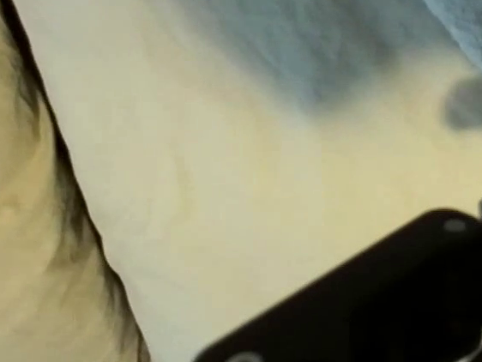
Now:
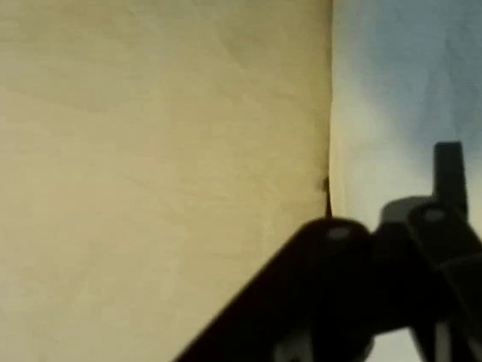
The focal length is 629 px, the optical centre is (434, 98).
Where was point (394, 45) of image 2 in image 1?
out of view
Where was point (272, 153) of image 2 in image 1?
out of view
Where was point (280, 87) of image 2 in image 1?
out of view
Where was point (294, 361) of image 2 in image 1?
on the gripper
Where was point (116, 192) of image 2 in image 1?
out of view
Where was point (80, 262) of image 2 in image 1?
out of view
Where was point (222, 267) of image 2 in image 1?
out of view
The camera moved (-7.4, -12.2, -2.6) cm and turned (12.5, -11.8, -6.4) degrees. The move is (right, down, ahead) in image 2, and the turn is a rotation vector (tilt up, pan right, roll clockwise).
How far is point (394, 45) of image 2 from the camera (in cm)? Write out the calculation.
Match in image 1: out of view, so can't triangulate
Depth ≈ 26.5 cm
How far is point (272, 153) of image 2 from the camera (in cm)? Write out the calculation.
Match in image 1: out of view, so can't triangulate
Depth ≈ 30.2 cm
